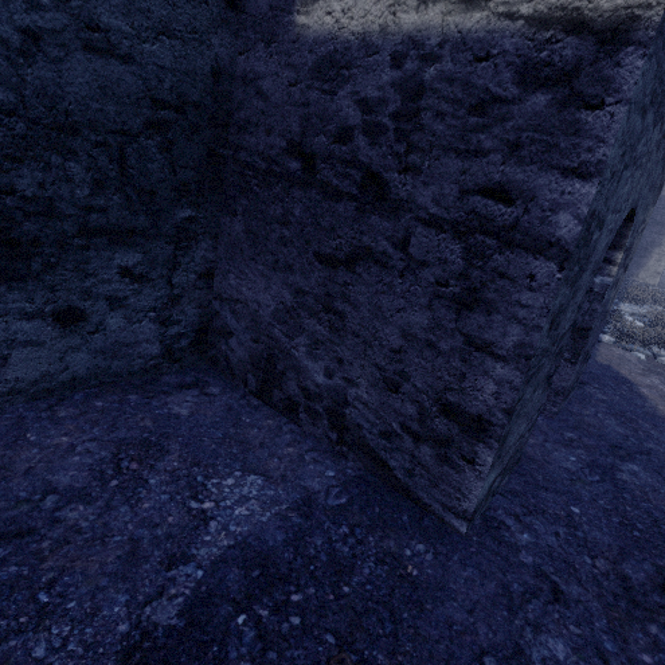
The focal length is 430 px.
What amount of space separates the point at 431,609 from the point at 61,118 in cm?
316

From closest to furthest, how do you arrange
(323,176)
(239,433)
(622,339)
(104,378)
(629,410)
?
1. (323,176)
2. (239,433)
3. (104,378)
4. (629,410)
5. (622,339)

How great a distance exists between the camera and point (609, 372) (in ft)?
19.8

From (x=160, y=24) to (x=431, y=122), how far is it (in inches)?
69.5

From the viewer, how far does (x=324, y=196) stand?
271 centimetres

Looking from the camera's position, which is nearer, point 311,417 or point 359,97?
point 359,97

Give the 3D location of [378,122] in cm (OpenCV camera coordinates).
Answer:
(26, -117, 240)

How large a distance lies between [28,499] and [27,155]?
1787 mm

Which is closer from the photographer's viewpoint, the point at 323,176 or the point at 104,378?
the point at 323,176

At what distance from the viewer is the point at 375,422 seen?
272 cm

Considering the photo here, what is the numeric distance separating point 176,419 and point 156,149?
180 centimetres

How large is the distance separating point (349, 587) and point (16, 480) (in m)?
1.74

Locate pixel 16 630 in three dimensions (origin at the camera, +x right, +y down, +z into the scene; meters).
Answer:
(-1.13, 1.07, 1.57)

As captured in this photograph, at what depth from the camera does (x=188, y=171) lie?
10.0 ft

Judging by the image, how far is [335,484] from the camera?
2.65 meters

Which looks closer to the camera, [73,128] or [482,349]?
[482,349]

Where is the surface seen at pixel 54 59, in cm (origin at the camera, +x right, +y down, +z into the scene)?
(-146, -144, 228)

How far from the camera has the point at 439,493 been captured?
250cm

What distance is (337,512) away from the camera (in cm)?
243

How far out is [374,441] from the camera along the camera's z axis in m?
2.75

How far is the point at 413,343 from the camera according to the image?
2463 mm

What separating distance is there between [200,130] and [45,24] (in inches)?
38.8

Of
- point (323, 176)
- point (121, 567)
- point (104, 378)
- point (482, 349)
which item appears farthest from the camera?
point (104, 378)
